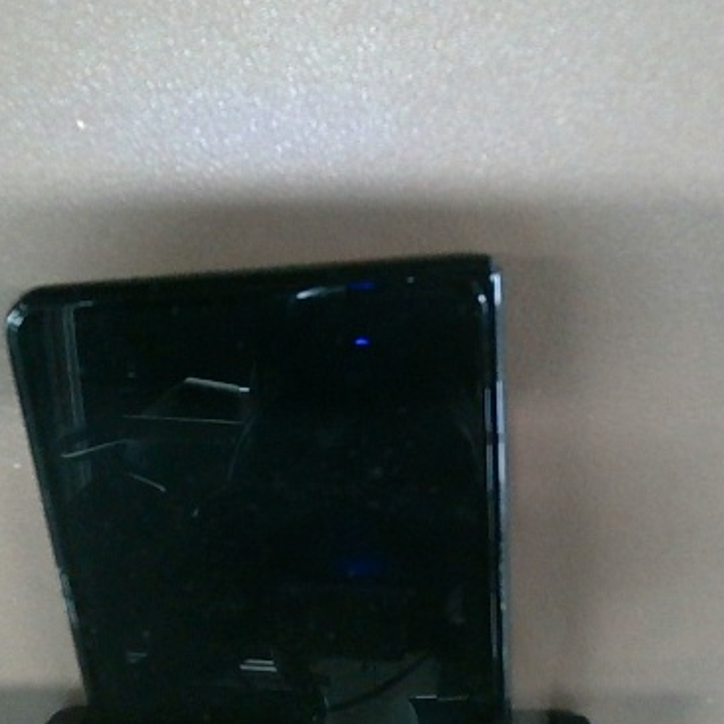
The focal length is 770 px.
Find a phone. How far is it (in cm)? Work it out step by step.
Position in the image: (268, 446)
Endpoints: (68, 600), (503, 589)
Span in the image = √((503 − 68)² + (600 − 589)²) = 435 px
True span ≈ 6.7 cm
Depth = focal length × true span ÷ span in the image = 770 × 6.7 ÷ 435 = 11.9 cm
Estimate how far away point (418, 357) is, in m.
0.104
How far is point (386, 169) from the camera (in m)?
0.110
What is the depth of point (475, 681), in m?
0.121
